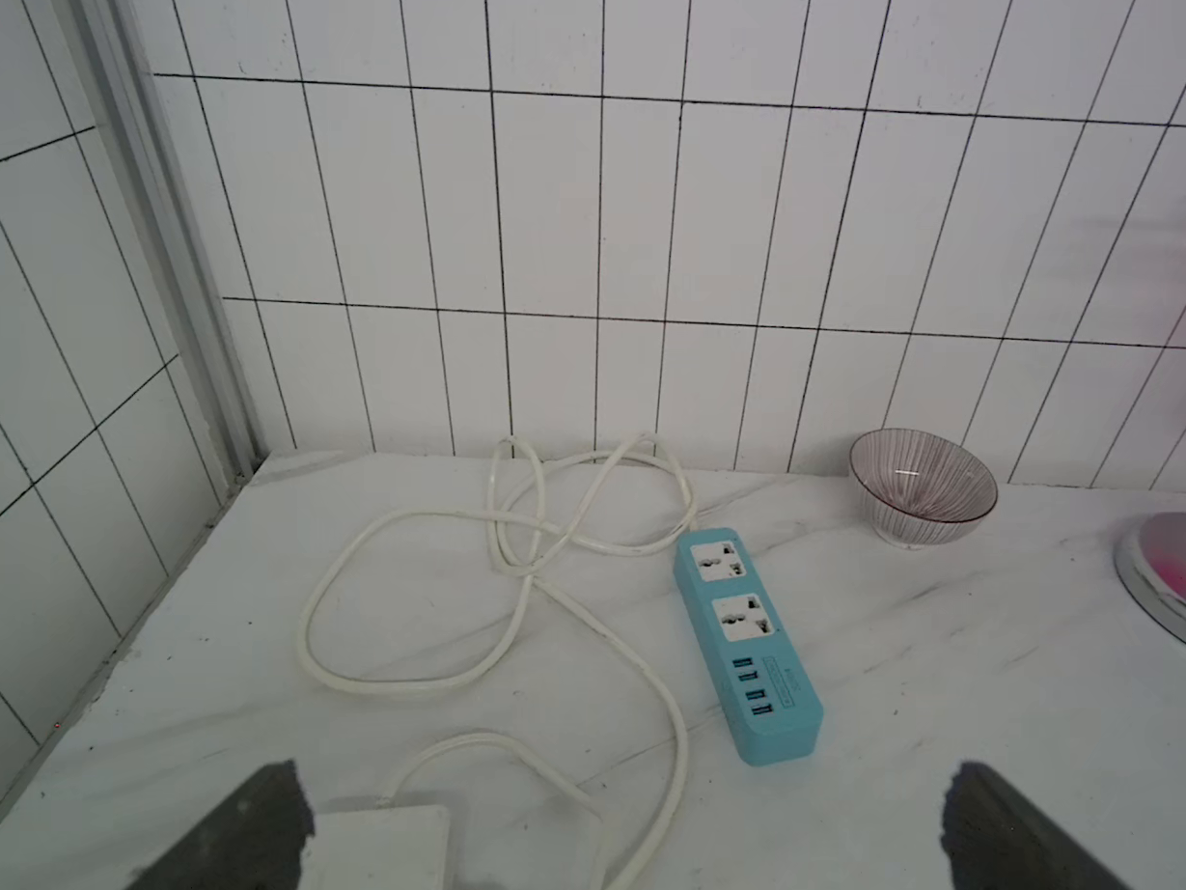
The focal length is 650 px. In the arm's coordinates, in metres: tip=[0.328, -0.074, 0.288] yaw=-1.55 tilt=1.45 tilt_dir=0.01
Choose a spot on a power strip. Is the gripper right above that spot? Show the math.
Power strip: pixel (765, 693)
Spot straight below the gripper: below the image
Gap right in the image: about 0.110 m
Gap up in the image: about 0.186 m
Image right, in the arm's axes = (cos(yaw), sin(yaw)) = (cos(-1.55), sin(-1.55)) = (0.021, -1.000)
Image up, in the arm's axes = (-sin(yaw), cos(yaw)) = (1.000, 0.021)
Move = gap right * image right + gap up * image up = 0.110 * (0.021, -1.000) + 0.186 * (1.000, 0.021) = (0.188, -0.106) m
Target = tip + move = (0.328, -0.074) + (0.188, -0.106) = (0.516, -0.180) m
Distance to move = sqrt(0.188^2 + (-0.106)^2) = 0.216 m
Lined up (within 0.02 m)? 0.216 >= 0.02, so no
